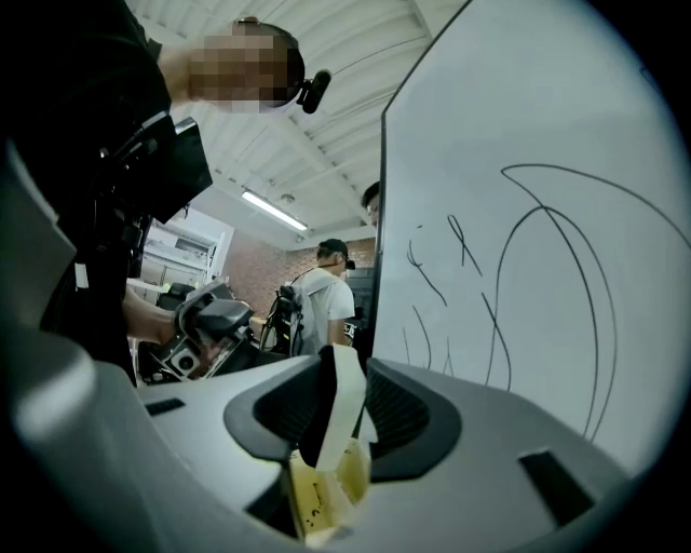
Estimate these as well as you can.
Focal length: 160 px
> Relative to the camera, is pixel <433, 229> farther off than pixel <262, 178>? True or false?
False
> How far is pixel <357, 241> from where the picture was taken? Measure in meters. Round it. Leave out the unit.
2.9
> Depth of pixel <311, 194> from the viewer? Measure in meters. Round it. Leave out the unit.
2.5
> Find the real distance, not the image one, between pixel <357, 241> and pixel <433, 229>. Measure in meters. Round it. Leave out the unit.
2.8
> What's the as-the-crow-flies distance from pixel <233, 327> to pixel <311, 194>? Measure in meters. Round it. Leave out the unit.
2.7
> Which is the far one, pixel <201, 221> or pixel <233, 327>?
pixel <201, 221>
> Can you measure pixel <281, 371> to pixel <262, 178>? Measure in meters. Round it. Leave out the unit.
2.8
